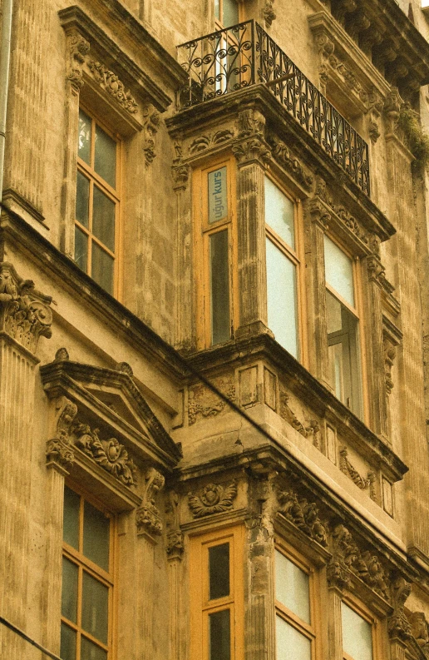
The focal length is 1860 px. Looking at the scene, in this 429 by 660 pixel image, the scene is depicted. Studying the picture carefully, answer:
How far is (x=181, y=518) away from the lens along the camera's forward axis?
59.5 ft

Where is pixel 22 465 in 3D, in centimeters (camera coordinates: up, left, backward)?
(-117, 166, -1606)

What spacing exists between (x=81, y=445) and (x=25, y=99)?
351 centimetres

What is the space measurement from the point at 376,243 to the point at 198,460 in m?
4.99

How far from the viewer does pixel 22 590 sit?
15.5m

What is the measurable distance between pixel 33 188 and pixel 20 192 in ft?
0.95

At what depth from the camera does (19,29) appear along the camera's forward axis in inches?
728

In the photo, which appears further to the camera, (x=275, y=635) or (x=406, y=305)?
(x=406, y=305)

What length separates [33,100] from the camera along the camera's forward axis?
60.0 feet

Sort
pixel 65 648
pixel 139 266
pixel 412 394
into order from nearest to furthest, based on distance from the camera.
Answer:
pixel 65 648 → pixel 139 266 → pixel 412 394

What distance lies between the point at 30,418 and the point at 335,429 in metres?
4.52

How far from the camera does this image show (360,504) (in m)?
19.9

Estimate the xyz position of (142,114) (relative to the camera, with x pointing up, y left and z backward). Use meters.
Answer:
(2.37, 0.79, -20.50)

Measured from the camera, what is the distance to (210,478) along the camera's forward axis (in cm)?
1814

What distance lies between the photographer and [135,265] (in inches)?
765

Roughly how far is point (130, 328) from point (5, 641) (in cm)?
441

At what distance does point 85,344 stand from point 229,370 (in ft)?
5.64

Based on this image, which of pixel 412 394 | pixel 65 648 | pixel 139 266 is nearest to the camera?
pixel 65 648

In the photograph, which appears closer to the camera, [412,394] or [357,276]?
[357,276]

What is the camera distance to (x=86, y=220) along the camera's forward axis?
62.7ft

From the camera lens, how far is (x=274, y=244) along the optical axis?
20.0 m

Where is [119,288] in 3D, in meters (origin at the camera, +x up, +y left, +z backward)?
(0.43, 0.99, -19.33)
